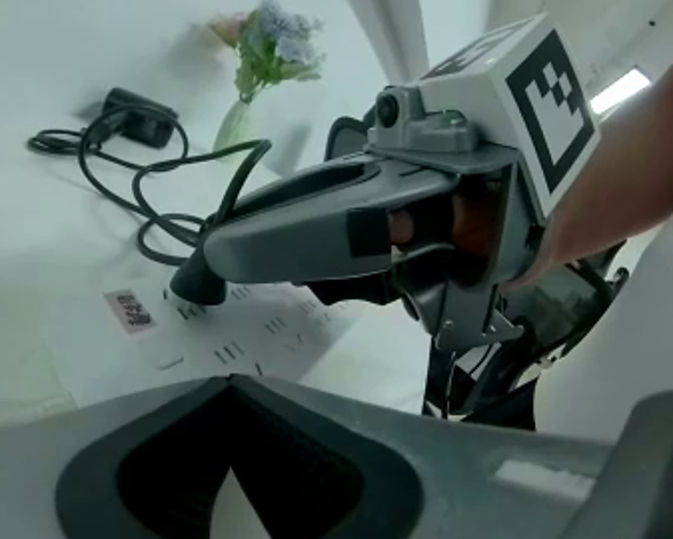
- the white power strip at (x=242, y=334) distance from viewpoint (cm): 15
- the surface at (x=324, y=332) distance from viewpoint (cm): 21
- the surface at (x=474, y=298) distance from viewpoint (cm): 17
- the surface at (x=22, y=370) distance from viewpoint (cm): 8
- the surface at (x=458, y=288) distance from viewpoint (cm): 16
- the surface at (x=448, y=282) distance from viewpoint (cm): 16
